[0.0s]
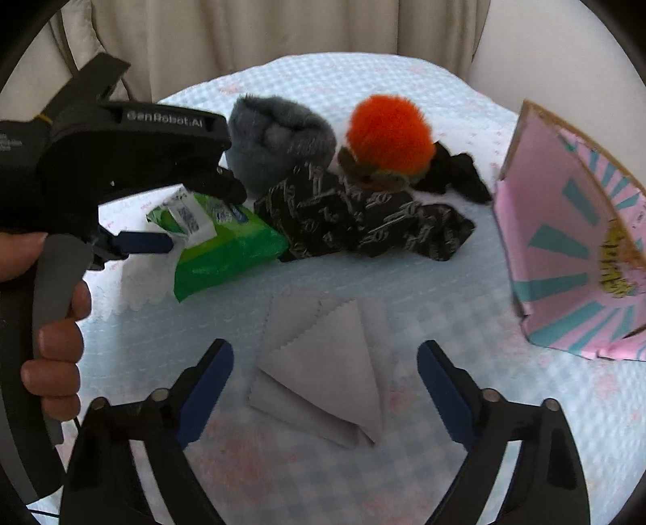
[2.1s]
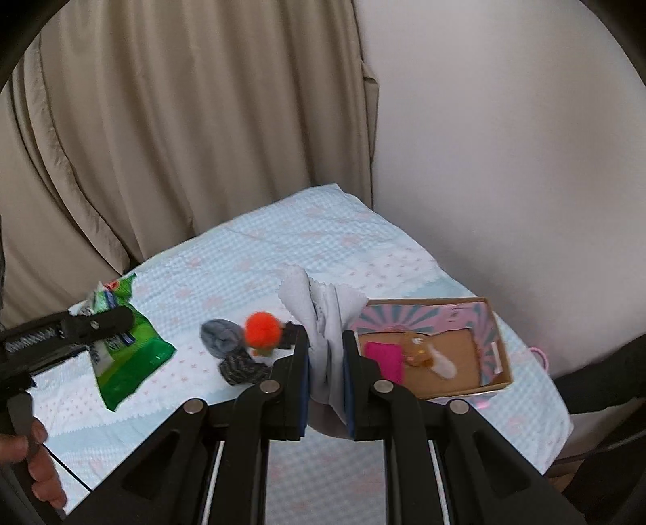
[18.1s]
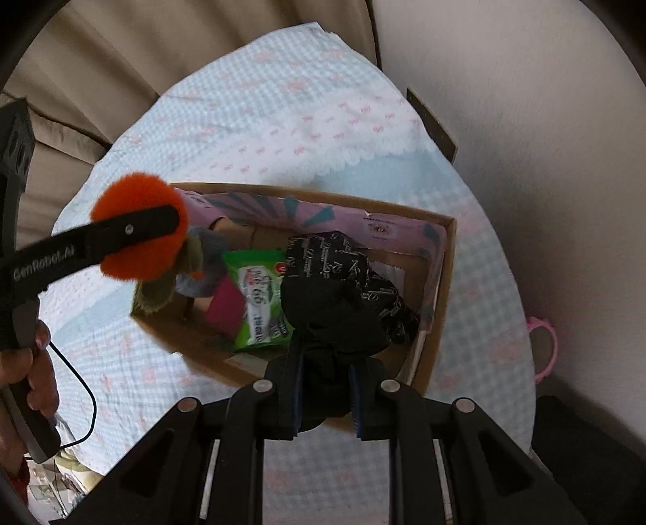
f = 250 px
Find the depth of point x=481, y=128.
31.5 cm
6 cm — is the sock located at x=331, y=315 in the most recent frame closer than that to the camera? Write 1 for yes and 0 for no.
0
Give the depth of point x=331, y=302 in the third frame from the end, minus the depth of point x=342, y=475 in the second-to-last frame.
-15.9 cm
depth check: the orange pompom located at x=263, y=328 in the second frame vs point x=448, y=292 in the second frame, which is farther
point x=448, y=292 in the second frame
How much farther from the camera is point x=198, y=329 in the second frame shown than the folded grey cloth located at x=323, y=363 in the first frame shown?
41.5 cm
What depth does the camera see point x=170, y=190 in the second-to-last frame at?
74.6 cm
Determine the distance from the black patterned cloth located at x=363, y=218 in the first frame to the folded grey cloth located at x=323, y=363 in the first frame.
7.9 cm
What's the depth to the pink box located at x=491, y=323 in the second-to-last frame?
35.0 cm
